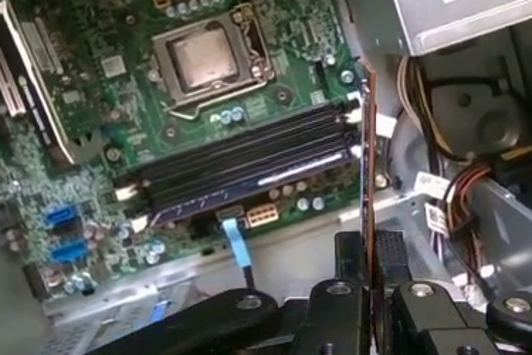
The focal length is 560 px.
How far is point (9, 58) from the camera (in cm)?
33.6
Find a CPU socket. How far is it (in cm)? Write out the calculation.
Location: (212, 58)
Endpoints: (162, 77), (262, 41)
Apparent size = sqrt((262 - 162)**2 + (77 - 41)**2) = 106 px
Real size ~ 6.6 cm
Distance = focal length * real size / apparent size = 560 * 6.6 / 106 = 34.9 cm
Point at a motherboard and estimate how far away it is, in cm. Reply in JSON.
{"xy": [145, 54], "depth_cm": 35.3}
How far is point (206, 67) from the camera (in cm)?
35.1
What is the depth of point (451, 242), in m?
0.37
